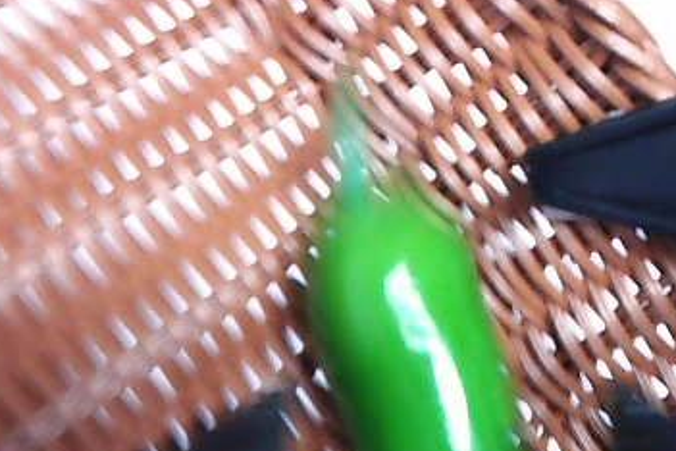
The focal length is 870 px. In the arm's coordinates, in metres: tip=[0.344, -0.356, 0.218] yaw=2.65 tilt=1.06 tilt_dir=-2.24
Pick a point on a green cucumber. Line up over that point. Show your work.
Green cucumber: at (418, 390)
Going straight down, the gripper lands at: (434, 434)
Error right in the picture ≈ -0.003 m
Error up in the picture ≈ 0.006 m
Picture right, in the arm's axes = (cos(yaw), sin(yaw)) = (cos(2.65), sin(2.65)) = (-0.882, 0.472)
Picture up, in the arm's axes = (-sin(yaw), cos(yaw)) = (-0.472, -0.882)
Move = error right * picture right + error up * picture up = -0.003 * (-0.882, 0.472) + 0.006 * (-0.472, -0.882) = (0.000, -0.007) m
Goal = tip + move = (0.344, -0.356) + (0.000, -0.007) = (0.344, -0.363) m
Distance to move = sqrt(0.000^2 + (-0.007)^2) = 0.007 m
Lined up before moving (within 0.02 m)? 0.007 < 0.02, so yes
